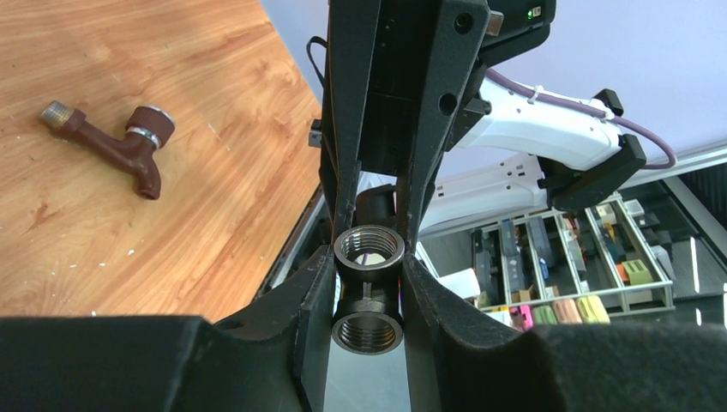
What distance is pixel (315,345) from the camera at? Roughly is fine.
Answer:
101 millimeters
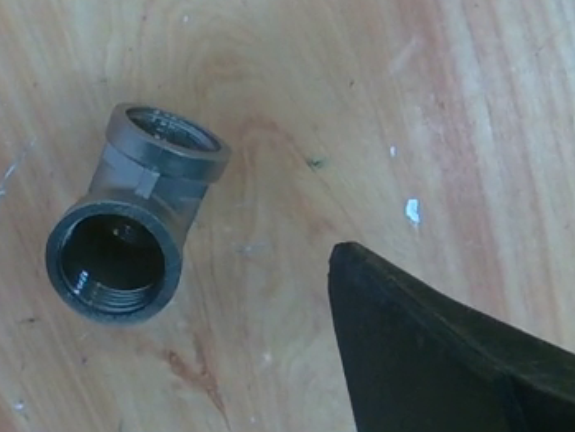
What distance is pixel (180,119) from the camera at? Roughly is fine.
Answer:
160 millimeters
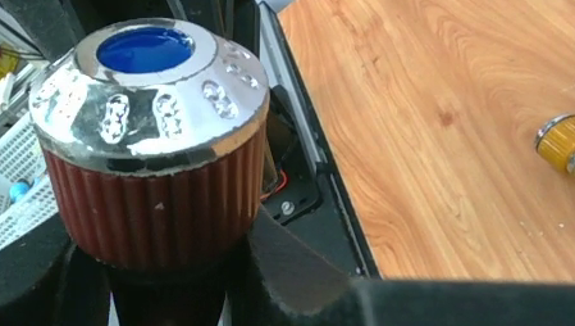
What distance is pixel (85,80) from the camera at? Roughly is fine.
Answer:
74 millimeters
